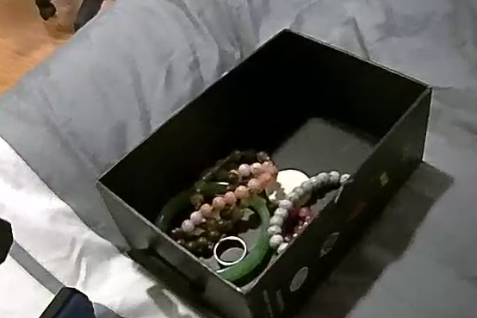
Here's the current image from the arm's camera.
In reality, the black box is 13 cm wide.
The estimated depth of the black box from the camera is 40 cm.
